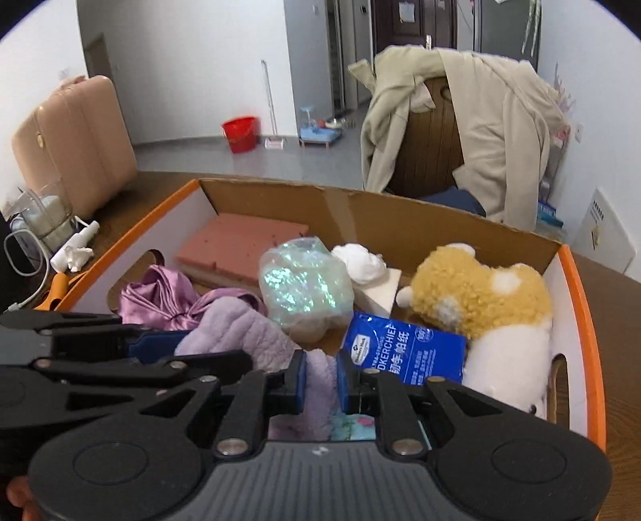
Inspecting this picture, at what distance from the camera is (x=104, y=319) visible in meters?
0.142

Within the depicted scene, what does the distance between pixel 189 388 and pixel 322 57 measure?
10.663ft

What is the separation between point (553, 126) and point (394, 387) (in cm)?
79.3

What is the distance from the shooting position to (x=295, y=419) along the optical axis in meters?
0.128

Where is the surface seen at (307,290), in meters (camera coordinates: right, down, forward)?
(-0.009, 0.000, 0.174)

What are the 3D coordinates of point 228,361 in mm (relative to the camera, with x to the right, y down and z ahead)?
(-46, 35, 138)

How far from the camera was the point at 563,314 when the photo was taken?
5.58 inches

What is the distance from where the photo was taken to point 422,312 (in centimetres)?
18.9

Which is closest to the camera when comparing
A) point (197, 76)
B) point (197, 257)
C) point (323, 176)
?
point (197, 257)

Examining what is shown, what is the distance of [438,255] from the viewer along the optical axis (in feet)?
0.621

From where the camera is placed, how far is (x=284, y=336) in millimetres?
171

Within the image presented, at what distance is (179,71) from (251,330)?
11.295 ft

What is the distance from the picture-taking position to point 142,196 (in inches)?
16.55

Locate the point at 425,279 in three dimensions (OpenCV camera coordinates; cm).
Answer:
(6.8, -0.7, 18.8)

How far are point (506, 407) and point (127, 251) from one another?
10.21 inches

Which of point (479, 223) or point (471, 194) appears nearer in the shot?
point (479, 223)

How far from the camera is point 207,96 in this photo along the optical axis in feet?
7.851

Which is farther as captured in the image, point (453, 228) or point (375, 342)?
point (453, 228)

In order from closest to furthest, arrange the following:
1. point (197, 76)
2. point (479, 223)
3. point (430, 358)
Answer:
point (430, 358) < point (479, 223) < point (197, 76)

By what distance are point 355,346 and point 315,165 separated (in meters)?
2.227

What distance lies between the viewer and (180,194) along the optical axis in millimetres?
243

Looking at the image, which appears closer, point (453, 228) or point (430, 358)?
point (430, 358)

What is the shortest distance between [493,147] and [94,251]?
0.844 metres
